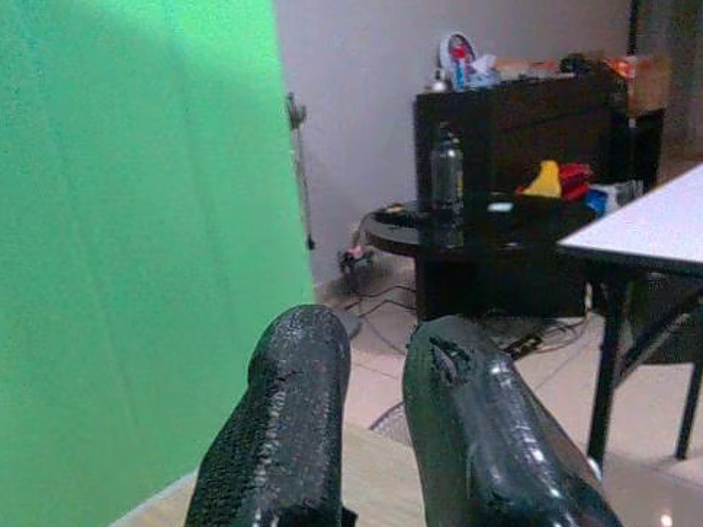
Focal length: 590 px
From where this photo was taken, how far away is point 100,434 (cm)?
39.7
What's the camera depth reading for point 153,407 (cm)?
42.6
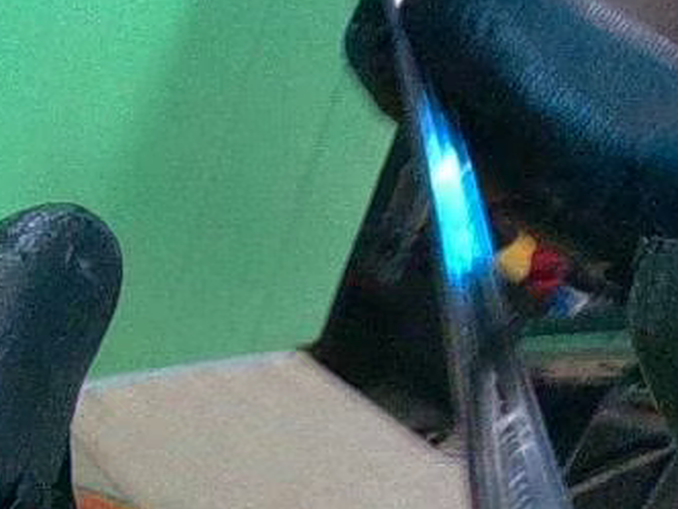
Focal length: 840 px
From where this photo was taken, how far away is point 41,133 (cm)?
38.8
What's the camera depth reading for point 264,446 (cm)?
51.0
